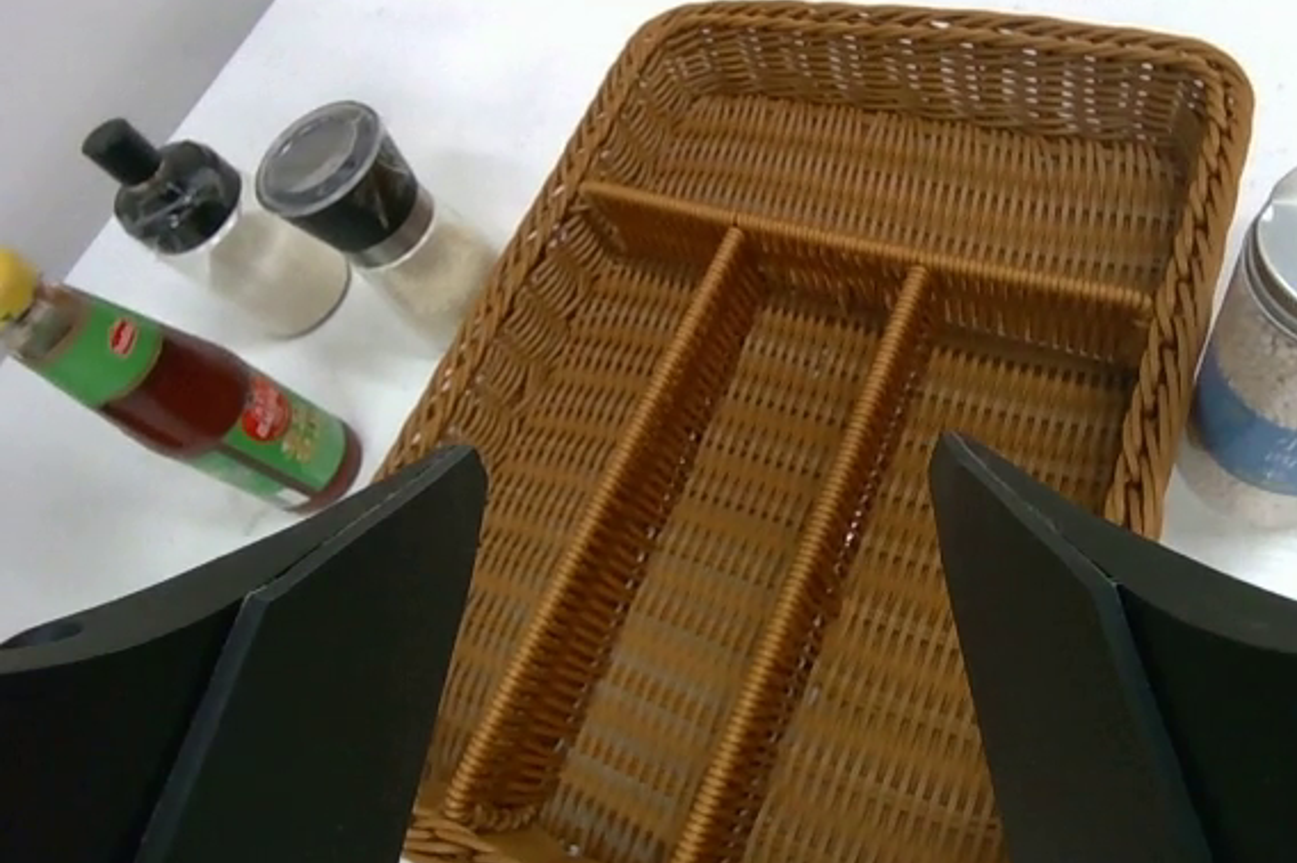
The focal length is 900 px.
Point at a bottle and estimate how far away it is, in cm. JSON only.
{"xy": [170, 386], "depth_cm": 37.1}
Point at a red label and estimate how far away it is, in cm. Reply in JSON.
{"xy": [266, 416], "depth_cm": 41.2}
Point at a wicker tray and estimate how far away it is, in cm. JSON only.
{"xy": [734, 186], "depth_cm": 47.1}
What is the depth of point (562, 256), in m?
0.438
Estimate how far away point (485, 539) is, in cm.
41.2
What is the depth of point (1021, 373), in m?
0.381
